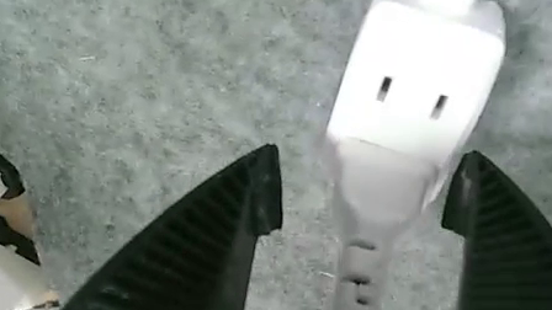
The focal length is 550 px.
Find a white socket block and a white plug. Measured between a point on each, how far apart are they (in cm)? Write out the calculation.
White socket block: at (422, 76), depth ≈ 11.1 cm
White plug: at (372, 206), depth ≈ 11.5 cm
Offset in the image plane ≈ 2.8 cm
Depth offset = 11.5 − 11.1 = 0.4 cm
Straight-line distance = √(offset in the image plane² + depth offset²) = √(2.8² + 0.4²) = 2.8 cm
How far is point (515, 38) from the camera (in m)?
0.122
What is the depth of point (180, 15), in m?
0.142
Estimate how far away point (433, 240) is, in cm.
16.6
